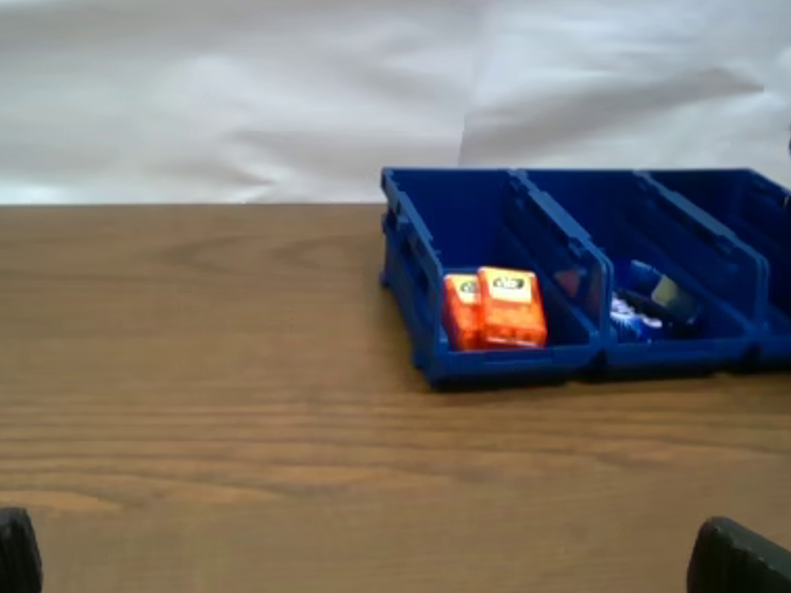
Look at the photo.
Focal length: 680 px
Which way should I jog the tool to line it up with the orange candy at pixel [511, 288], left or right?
My answer: right.

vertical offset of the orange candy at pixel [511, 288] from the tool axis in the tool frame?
Move 97 millimeters down.

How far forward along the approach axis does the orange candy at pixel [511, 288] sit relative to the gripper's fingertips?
303 millimeters or so.

